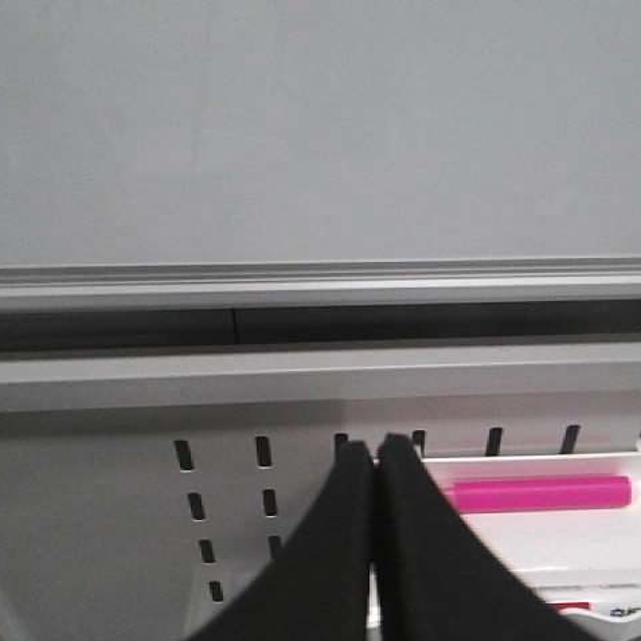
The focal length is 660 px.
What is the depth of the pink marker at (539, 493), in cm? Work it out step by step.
Actual size ≈ 1.8 cm
Edges: (539, 476), (540, 511)
Size in the image = sqrt((540 - 539)^2 + (511 - 476)^2) = 35 px
Depth = focal length * actual size / size in the image = 660 * 1.8 / 35 = 33.9 cm
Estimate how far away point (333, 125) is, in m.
0.237
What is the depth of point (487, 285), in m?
0.274
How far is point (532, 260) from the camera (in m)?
0.274
